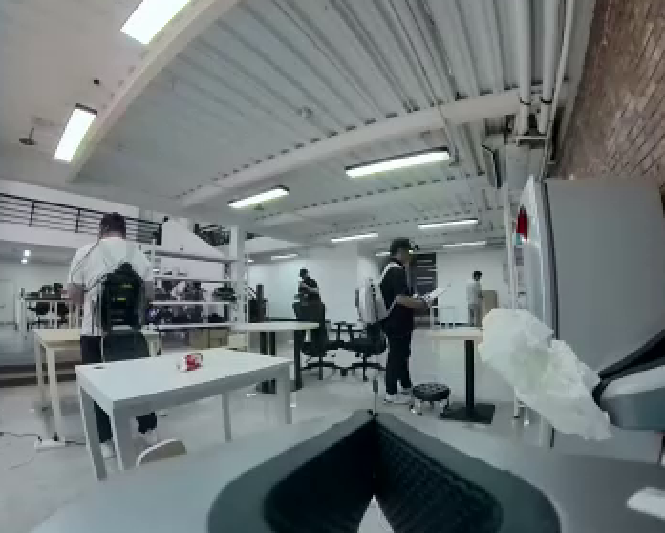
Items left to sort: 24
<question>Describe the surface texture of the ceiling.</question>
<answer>The ceiling has a ridged, corrugated look with long parallel lines running across it.</answer>
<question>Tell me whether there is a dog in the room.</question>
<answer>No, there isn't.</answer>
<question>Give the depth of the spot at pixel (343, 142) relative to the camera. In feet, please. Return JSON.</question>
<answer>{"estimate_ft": 10.3}</answer>
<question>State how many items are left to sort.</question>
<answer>24 items</answer>
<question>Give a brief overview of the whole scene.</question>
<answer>This is a large, bright indoor workspace with white tables, office chairs, shelves and long ceiling lights. Several people are standing around the room, including some wearing backpack-like gear. Dark gripper parts and a crumpled, whitish translucent item appear in the foreground.</answer>
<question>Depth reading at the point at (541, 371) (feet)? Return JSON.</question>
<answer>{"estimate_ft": 0.4}</answer>
